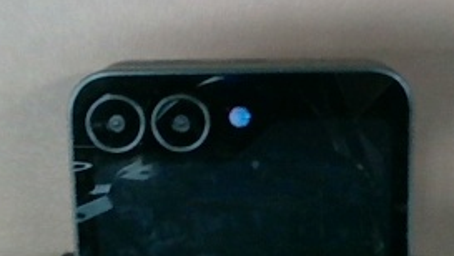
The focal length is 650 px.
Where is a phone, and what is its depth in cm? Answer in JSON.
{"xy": [243, 187], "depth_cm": 13.7}
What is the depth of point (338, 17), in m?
0.165
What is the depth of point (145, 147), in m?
0.135
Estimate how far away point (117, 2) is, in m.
0.162
